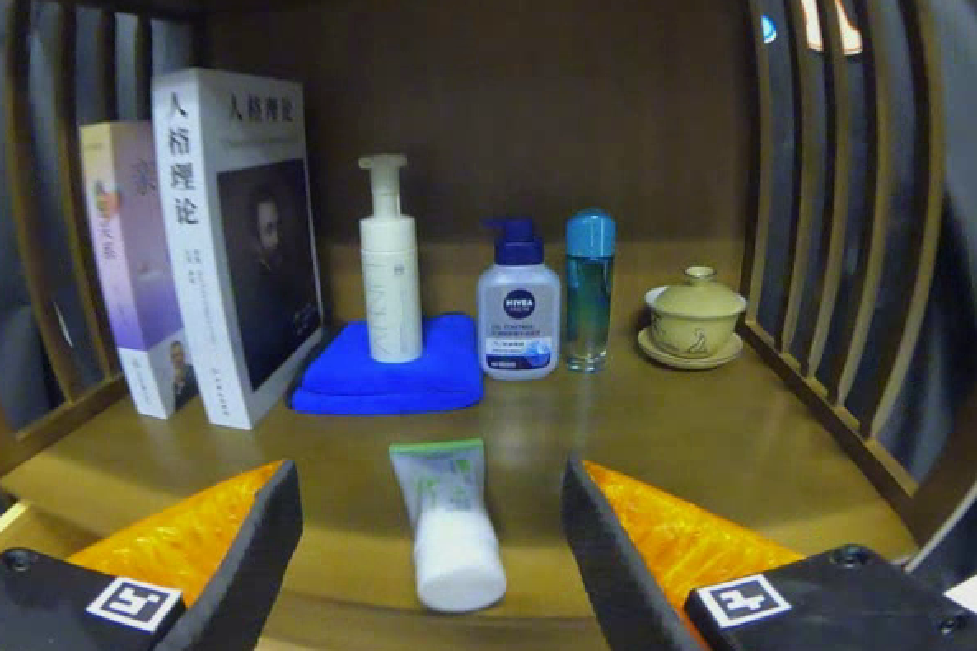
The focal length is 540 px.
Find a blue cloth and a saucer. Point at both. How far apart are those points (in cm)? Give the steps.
Blue cloth: pixel (356, 386), depth ≈ 36.4 cm
Saucer: pixel (730, 348), depth ≈ 39.2 cm
Offset across the image ≈ 29.7 cm
Depth offset = 39.2 − 36.4 = 2.8 cm
Total distance = √(offset across the image² + depth offset²) = √(29.7² + 2.8²) = 29.8 cm
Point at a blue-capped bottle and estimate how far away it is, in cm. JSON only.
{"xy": [592, 229], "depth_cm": 38.2}
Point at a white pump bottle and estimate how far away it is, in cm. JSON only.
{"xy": [386, 229], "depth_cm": 39.8}
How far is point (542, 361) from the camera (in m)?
0.396
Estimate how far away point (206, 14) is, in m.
0.441
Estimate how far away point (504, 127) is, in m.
0.475
